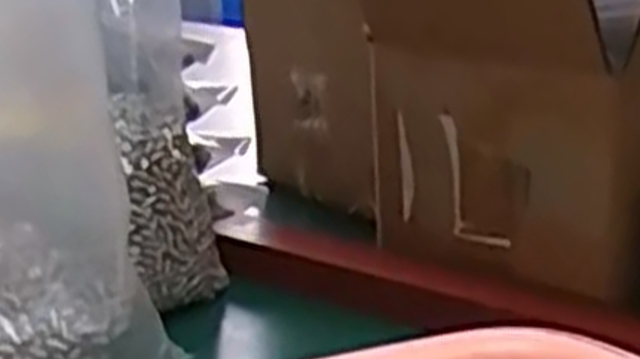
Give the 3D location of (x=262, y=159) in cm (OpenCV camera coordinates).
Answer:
(-4.4, -1.5, 91.3)

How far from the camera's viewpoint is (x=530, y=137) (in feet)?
2.040

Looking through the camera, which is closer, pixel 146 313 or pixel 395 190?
pixel 146 313

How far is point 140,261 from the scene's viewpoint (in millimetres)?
624

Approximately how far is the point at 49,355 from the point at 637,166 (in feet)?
1.001

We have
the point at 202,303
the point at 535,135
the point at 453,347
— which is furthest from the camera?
the point at 202,303

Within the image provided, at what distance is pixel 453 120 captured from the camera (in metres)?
0.668

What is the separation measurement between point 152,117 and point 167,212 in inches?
2.16

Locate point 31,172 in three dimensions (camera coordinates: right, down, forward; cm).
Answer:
(-13.2, -0.3, 54.8)

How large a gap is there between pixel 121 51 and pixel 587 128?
24.6 cm

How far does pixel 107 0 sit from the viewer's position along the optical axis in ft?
2.013

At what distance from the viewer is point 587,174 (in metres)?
0.610

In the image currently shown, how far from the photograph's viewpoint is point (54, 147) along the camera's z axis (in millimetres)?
545

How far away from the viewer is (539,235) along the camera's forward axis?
64.2 cm

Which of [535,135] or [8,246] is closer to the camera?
[8,246]

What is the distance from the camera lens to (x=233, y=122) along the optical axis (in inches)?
33.08

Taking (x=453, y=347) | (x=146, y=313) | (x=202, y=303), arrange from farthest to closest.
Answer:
1. (x=202, y=303)
2. (x=146, y=313)
3. (x=453, y=347)

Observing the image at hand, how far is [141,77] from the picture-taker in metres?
0.646

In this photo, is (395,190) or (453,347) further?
(395,190)

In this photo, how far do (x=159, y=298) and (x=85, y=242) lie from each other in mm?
123

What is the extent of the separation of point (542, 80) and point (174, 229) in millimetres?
210

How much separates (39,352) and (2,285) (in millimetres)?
38

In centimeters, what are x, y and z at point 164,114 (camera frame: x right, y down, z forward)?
(-8.7, -3.6, 66.3)
